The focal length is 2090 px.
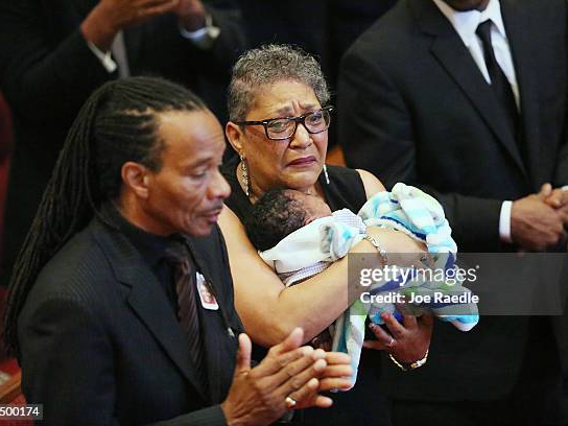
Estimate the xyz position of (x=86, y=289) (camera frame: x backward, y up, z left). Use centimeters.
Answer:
(-368, -14, 35)

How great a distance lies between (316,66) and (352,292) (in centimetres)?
64

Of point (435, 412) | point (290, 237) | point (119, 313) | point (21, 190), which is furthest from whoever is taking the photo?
point (21, 190)

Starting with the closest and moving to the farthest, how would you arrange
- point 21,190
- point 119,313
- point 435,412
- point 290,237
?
point 119,313, point 290,237, point 435,412, point 21,190

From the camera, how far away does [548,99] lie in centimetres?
612

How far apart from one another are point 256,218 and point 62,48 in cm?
183

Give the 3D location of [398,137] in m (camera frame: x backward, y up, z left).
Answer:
(-5.85, 0.21, -0.32)

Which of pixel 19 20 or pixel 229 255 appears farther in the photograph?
pixel 19 20

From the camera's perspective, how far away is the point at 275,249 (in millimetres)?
4477

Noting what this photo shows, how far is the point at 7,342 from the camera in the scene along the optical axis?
402 cm

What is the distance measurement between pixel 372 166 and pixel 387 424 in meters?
1.07

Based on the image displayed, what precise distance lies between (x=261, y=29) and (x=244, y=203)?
368 cm

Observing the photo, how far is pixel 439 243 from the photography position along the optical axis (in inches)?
180

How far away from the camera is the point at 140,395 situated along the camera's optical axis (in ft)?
12.5

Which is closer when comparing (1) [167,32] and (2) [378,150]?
(2) [378,150]

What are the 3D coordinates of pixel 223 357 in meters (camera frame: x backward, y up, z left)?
(-4.09, -0.28, 0.12)

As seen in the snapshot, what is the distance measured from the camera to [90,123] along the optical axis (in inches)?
152

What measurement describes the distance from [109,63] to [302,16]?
6.71 feet

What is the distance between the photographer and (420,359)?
480 cm

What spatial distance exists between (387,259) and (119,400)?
901 mm

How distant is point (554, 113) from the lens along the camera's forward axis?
6.20 meters

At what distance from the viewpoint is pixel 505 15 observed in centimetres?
596
